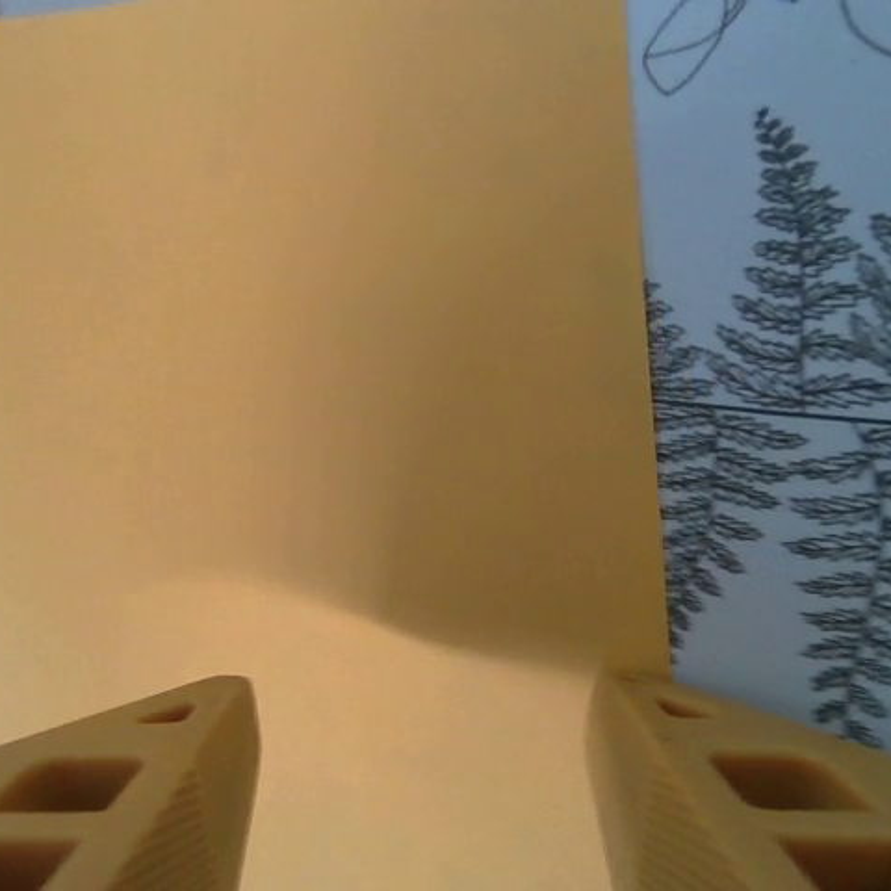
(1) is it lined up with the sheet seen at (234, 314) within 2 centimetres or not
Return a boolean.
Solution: False
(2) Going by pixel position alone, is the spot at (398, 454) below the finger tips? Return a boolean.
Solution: False
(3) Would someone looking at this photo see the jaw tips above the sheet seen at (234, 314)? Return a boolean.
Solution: False
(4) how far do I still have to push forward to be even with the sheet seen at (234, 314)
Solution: 0.031 metres
